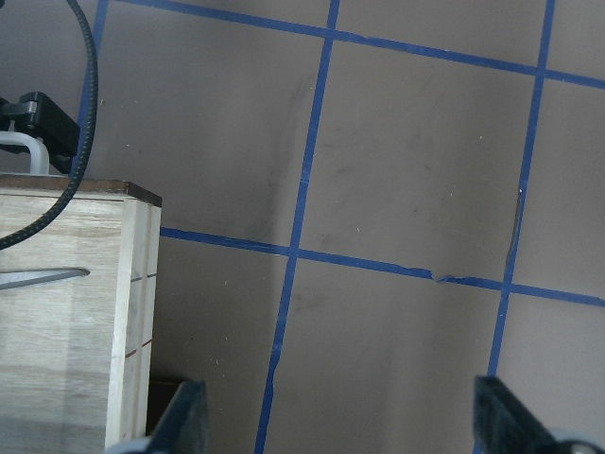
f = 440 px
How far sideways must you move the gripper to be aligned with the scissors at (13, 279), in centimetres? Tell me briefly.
Probably 24.6 cm left.
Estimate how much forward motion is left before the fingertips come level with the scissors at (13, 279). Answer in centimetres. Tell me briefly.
18.7 cm in the pointing direction.
